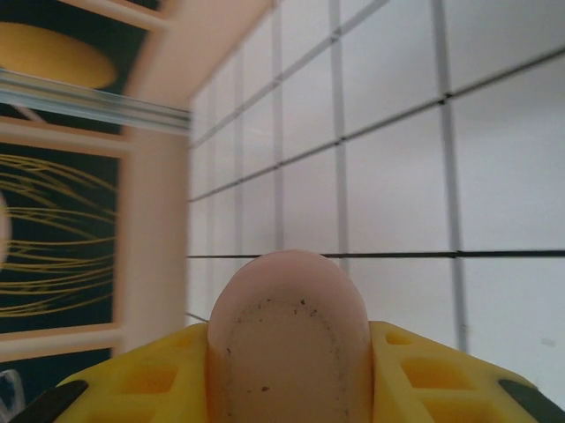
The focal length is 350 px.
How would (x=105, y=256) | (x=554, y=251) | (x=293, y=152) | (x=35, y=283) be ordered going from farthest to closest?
(x=105, y=256) > (x=35, y=283) > (x=293, y=152) > (x=554, y=251)

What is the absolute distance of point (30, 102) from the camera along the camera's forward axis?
0.591 meters

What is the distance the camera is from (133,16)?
0.441 metres

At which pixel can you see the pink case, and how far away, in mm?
(287, 344), 77 mm

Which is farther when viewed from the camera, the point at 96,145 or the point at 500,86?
the point at 96,145

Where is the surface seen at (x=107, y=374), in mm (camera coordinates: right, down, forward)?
(-33, 30, 66)

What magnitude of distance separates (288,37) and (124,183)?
1.437 ft

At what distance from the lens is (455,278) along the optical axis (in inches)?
8.33

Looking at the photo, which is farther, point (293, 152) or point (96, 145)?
point (96, 145)

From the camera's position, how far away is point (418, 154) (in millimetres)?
239

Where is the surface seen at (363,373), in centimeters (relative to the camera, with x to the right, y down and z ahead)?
(1.8, 3.4, 7.5)

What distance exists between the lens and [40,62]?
1.768 ft

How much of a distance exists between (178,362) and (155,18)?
1.613 ft

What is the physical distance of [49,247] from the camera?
0.590 metres

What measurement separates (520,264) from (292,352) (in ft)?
0.532

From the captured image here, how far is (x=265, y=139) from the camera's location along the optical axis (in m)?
0.418

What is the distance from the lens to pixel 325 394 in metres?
0.076

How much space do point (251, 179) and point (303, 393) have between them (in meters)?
0.380
